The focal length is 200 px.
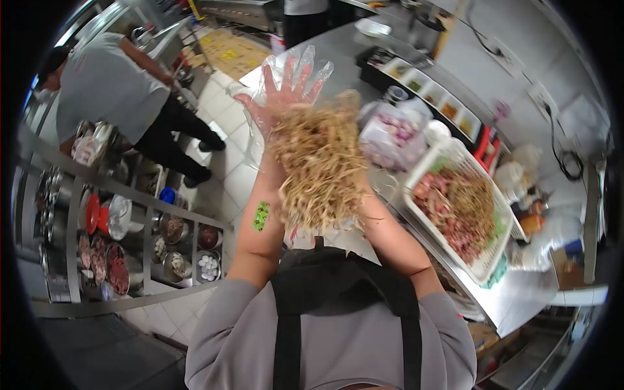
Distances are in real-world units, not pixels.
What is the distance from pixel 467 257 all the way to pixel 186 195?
174.7 centimetres

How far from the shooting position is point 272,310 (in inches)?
8.34

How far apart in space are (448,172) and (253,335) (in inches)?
22.45

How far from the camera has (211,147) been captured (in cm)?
140.3

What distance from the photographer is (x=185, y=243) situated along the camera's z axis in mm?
832

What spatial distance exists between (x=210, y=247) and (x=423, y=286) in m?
1.175

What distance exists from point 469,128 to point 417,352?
67.5cm

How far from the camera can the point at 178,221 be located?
796 mm

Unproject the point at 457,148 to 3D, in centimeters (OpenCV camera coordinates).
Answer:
(39.1, -14.1, 43.3)

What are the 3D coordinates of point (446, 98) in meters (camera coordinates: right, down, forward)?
(0.442, -0.343, 0.500)

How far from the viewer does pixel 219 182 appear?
1397 millimetres

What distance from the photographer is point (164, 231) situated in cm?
74.2

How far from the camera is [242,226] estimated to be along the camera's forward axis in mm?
326

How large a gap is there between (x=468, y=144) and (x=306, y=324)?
2.039ft

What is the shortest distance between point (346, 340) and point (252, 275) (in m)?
0.169

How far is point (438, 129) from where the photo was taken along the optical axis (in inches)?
19.05

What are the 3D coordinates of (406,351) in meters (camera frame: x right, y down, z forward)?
(0.102, 0.171, 0.158)

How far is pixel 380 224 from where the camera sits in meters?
0.304
